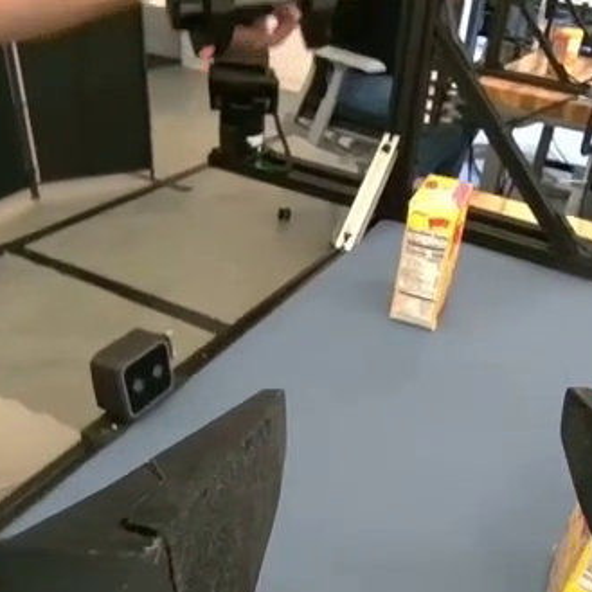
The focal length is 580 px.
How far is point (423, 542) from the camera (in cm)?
35.5
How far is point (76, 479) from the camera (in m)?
0.361
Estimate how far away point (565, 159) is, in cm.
292.7
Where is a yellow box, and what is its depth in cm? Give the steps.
Location: (441, 200)
Endpoints: (414, 322), (444, 178)
Size in the image = sqrt((444 - 414)^2 + (322 - 178)^2) = 147 px
True size ≈ 13.3 cm
Depth = focal length * true size / size in the image = 580 * 13.3 / 147 = 52.5 cm
